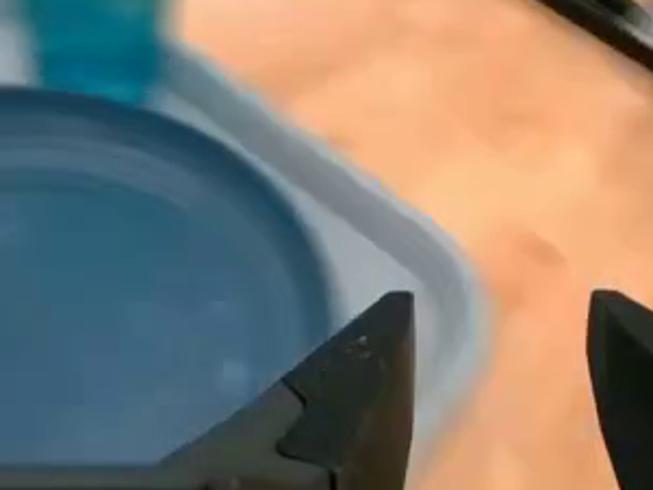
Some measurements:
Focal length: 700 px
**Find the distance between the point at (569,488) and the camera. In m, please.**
0.320 m

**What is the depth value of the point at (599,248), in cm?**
43.3 cm

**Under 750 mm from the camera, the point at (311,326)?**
Yes

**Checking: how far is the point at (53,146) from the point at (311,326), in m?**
0.157 m

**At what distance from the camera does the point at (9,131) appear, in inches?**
13.9 in

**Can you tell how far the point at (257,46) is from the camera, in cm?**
48.6 cm

